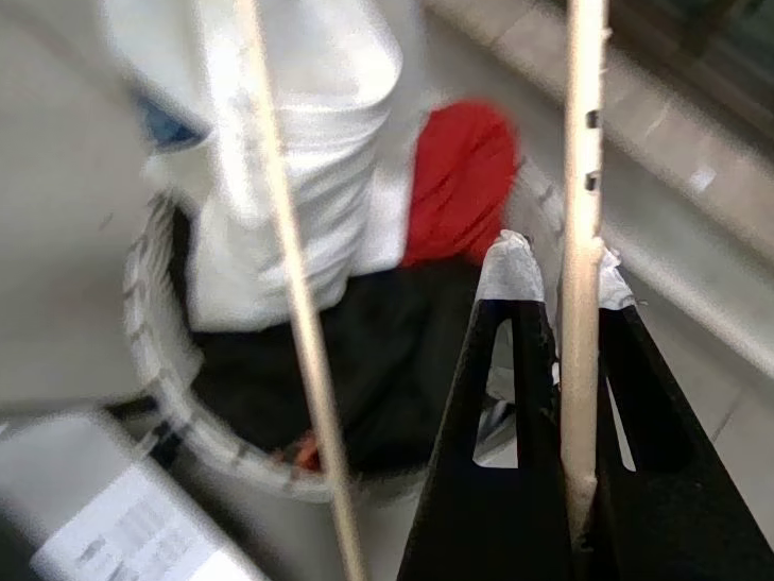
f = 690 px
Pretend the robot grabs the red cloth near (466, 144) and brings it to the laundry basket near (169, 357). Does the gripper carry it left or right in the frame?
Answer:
Left.
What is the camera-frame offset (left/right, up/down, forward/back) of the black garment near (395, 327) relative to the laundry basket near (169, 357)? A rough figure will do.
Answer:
Right: 7 inches / up: 1 inch / forward: 1 inch.
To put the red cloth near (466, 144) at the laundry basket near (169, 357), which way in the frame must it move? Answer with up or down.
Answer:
Down.
